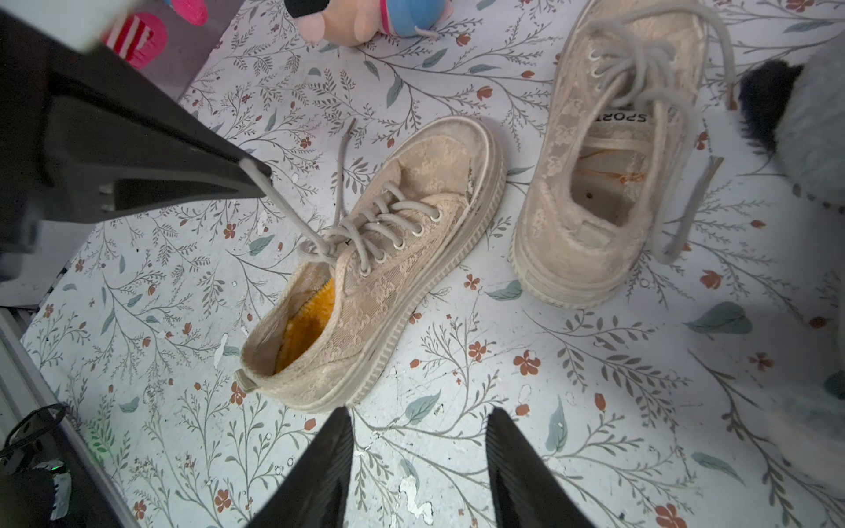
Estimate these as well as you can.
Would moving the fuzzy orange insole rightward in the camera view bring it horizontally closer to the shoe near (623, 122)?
yes
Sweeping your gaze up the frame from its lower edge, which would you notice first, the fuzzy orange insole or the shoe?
the fuzzy orange insole
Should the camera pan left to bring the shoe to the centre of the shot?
no
